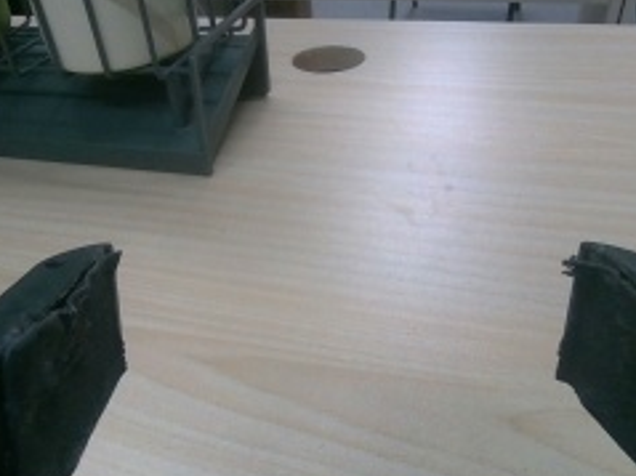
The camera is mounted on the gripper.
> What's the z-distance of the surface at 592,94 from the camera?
It's roughly 33.4cm from the lens.
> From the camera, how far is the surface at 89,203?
I'd estimate 26.9cm.
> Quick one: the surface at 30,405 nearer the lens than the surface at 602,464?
yes
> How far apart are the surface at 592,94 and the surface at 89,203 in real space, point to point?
They're about 27.9cm apart.
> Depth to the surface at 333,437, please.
Looks like 16.6cm.
